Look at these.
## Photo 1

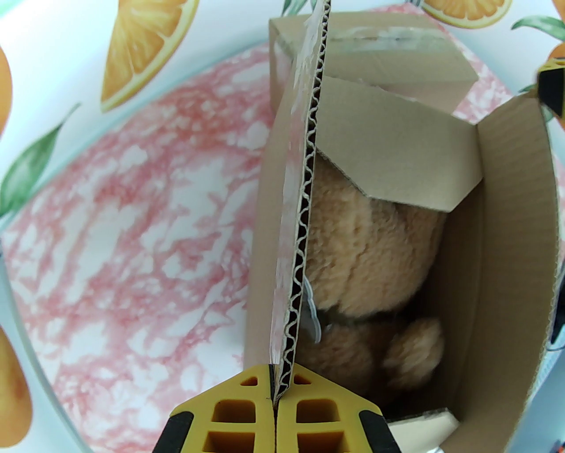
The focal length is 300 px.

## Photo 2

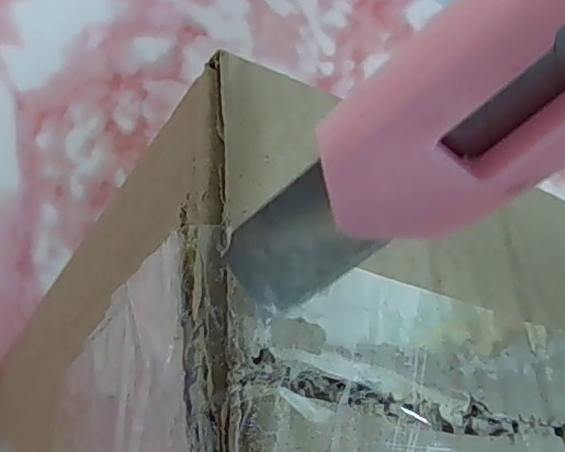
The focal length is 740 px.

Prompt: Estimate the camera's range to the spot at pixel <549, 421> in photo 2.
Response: 0.138m

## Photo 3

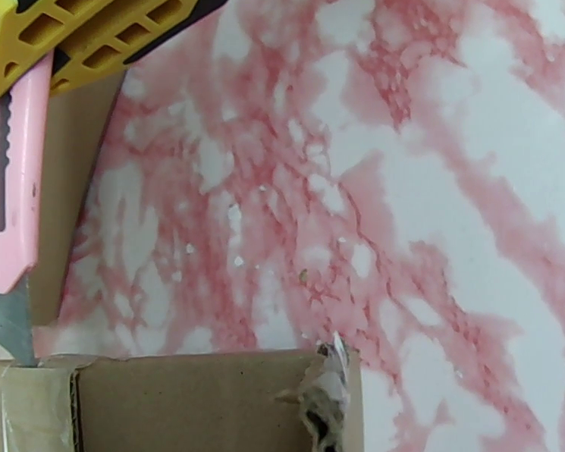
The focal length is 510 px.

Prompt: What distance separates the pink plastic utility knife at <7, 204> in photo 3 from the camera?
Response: 0.122m

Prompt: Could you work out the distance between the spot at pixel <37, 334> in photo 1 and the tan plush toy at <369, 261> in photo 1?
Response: 0.495m

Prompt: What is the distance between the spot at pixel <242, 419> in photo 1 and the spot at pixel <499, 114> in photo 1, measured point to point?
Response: 0.207m

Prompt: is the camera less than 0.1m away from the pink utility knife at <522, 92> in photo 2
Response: Yep

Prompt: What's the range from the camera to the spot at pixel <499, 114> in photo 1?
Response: 0.134m

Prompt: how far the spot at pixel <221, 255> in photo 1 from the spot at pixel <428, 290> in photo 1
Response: 0.250m

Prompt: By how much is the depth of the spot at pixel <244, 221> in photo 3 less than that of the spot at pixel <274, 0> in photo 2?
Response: 0.162m

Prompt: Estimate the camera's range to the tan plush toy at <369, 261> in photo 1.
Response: 0.175m

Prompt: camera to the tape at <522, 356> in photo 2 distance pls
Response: 0.142m

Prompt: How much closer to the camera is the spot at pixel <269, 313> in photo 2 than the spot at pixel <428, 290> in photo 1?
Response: 0.091m

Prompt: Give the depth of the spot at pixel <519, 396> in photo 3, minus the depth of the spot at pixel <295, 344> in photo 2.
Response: 0.116m

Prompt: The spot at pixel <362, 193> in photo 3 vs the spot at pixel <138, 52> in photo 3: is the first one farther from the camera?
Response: Yep

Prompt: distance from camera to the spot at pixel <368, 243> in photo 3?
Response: 0.278m

